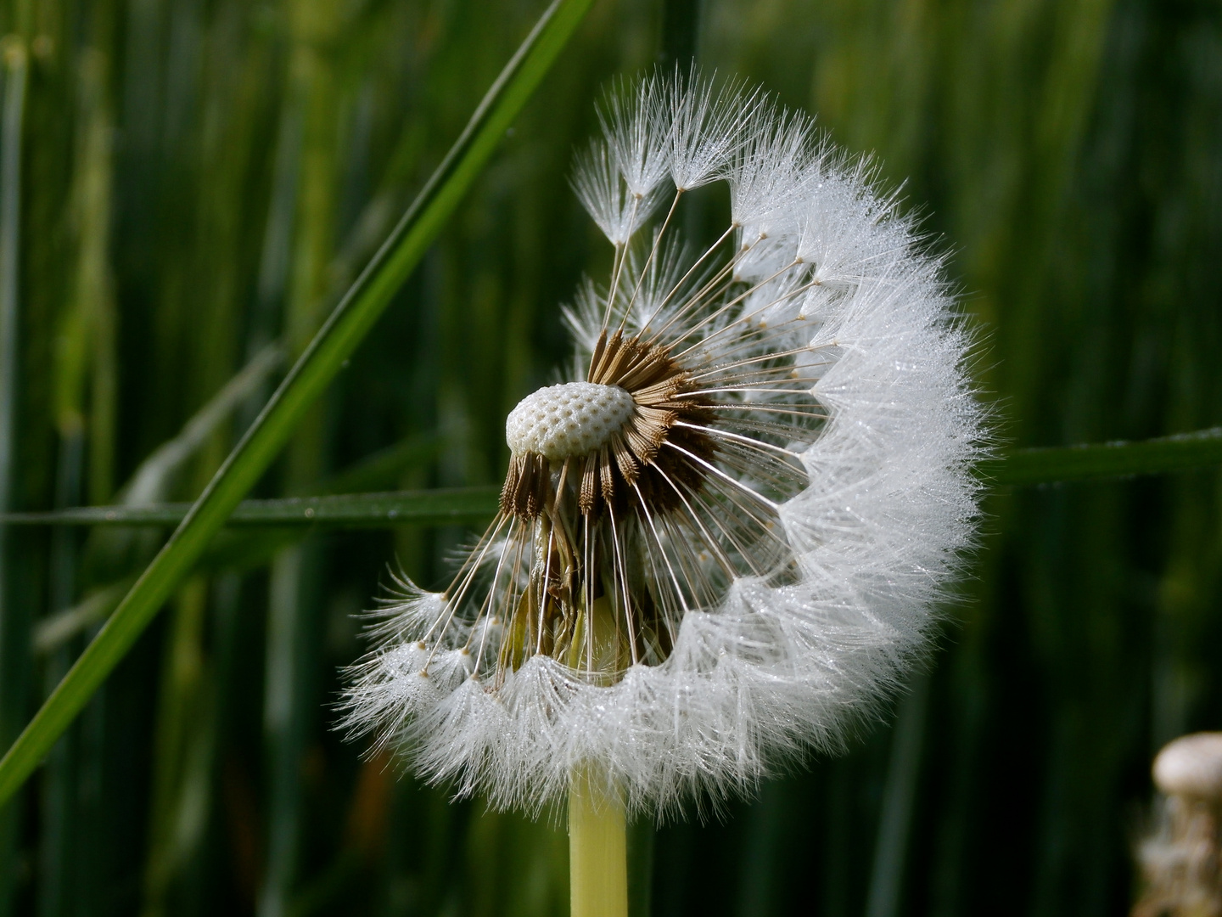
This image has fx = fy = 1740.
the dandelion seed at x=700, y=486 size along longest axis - 45 millimetres
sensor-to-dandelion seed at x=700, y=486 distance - 111 millimetres
